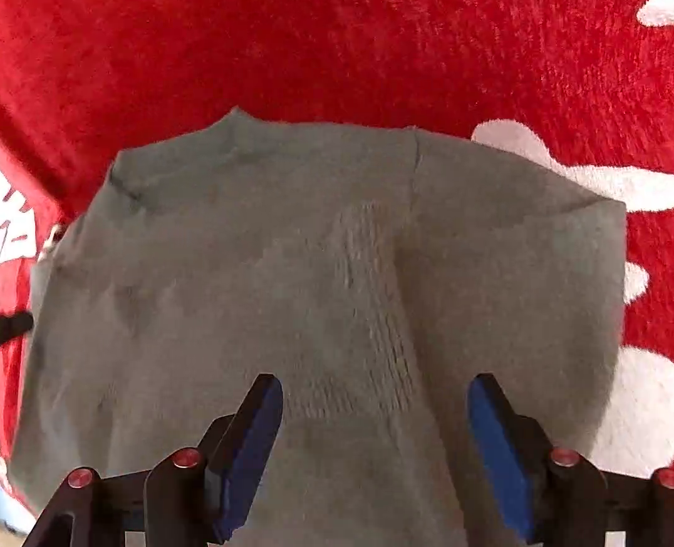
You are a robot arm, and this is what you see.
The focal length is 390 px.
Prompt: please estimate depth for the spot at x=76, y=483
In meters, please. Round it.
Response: That's 0.07 m.

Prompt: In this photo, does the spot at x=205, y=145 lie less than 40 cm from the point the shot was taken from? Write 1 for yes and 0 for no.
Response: 1

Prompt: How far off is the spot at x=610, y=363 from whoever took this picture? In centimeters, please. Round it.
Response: Estimated at 12 cm.

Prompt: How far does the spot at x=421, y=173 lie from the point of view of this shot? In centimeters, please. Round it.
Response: Around 18 cm.

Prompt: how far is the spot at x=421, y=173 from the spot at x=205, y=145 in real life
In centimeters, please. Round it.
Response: roughly 15 cm

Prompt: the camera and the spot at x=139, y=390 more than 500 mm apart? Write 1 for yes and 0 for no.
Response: 0

